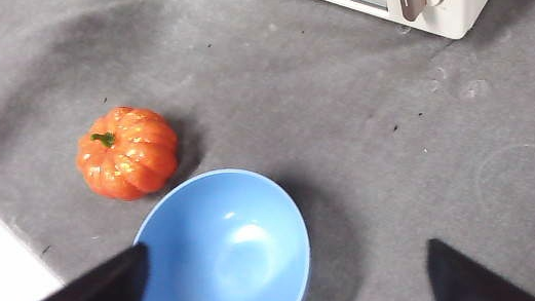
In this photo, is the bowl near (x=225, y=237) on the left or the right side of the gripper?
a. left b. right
a.
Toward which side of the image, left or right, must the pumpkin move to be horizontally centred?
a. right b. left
a.
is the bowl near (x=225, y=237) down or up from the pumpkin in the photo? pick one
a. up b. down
b.
